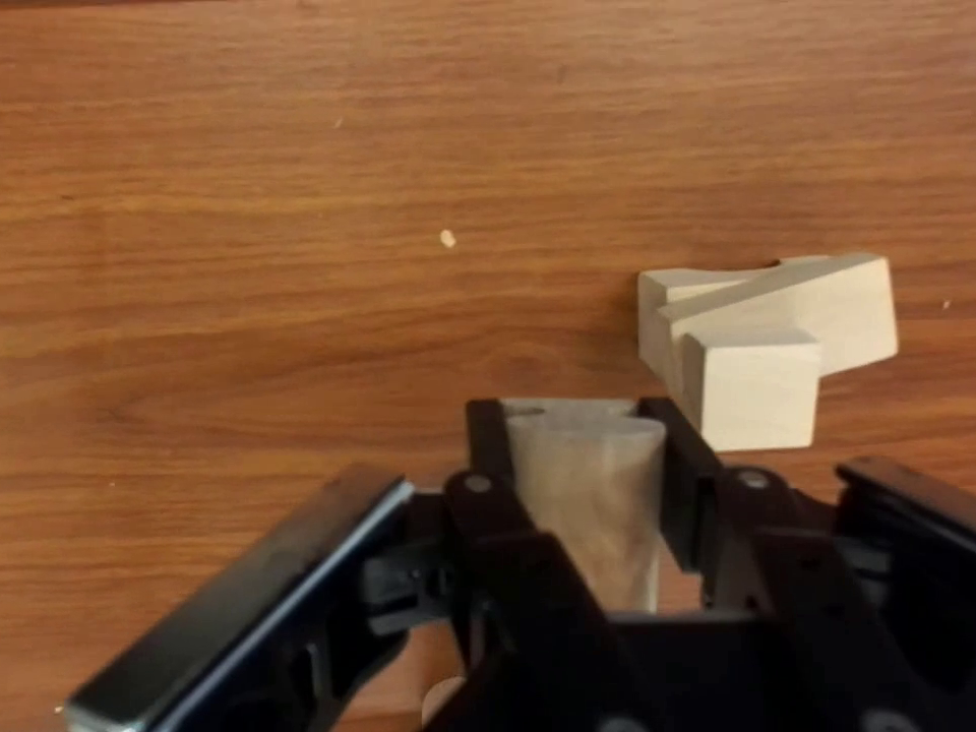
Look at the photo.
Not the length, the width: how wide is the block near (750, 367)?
32 millimetres.
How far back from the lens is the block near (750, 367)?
187 millimetres.
